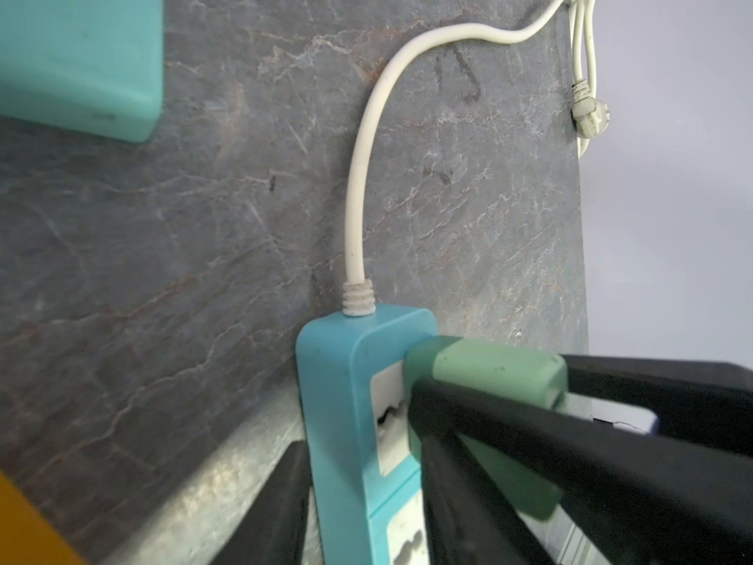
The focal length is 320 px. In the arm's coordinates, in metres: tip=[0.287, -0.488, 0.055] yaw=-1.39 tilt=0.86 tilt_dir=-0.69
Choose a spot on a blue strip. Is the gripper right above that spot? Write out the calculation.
Blue strip: at (333, 415)
Spot straight below the gripper: (334, 448)
Offset right in the image ≈ 0.002 m
Offset up in the image ≈ 0.009 m
Image right, in the arm's axes = (cos(yaw), sin(yaw)) = (cos(-1.39), sin(-1.39)) = (0.180, -0.984)
Image up, in the arm's axes = (-sin(yaw), cos(yaw)) = (0.984, 0.180)
Move = offset right * image right + offset up * image up = 0.002 * (0.180, -0.984) + 0.009 * (0.984, 0.180) = (0.009, 0.000) m
Goal = tip + move = (0.287, -0.488) + (0.009, 0.000) = (0.296, -0.488) m
Length of the move = sqrt(0.009^2 + 0.000^2) = 0.009 m
Lined up (within 0.02 m)? 0.009 < 0.02, so yes
